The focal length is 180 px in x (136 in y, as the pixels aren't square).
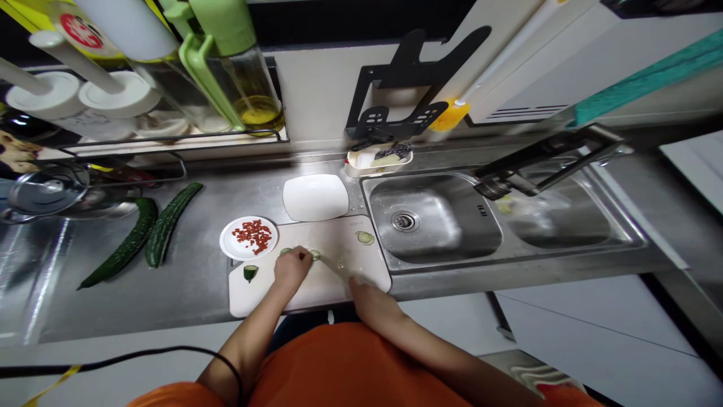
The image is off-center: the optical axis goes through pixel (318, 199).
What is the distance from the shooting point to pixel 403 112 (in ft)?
1.36

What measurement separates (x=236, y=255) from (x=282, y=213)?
0.18m

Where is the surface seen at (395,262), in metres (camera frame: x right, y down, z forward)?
(0.211, 0.227, 0.490)

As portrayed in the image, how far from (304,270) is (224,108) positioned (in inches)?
15.32

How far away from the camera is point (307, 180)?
1.729ft

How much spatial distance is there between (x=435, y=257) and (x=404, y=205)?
27.0cm

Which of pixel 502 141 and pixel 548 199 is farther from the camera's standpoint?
pixel 548 199

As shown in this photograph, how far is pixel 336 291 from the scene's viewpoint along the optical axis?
1.435 feet

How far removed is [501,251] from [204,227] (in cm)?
84.6

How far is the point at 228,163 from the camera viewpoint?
586mm

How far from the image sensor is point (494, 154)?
59.9 centimetres

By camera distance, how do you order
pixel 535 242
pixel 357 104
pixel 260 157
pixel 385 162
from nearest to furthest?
pixel 357 104 → pixel 385 162 → pixel 260 157 → pixel 535 242

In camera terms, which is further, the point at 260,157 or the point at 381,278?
the point at 260,157

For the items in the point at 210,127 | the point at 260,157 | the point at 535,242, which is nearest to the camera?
the point at 210,127

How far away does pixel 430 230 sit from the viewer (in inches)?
27.03

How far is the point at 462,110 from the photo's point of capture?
36.2 centimetres

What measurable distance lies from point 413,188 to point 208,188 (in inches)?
28.32

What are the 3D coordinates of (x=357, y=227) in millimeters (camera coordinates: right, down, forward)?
(107, 101, 488)

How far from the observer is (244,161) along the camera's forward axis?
22.74 inches

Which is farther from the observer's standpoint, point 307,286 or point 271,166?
point 271,166

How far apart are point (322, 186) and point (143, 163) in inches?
20.30

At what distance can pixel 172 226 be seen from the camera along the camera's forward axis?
0.49 meters

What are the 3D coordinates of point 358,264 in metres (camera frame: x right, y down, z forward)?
(0.105, 0.222, 0.463)
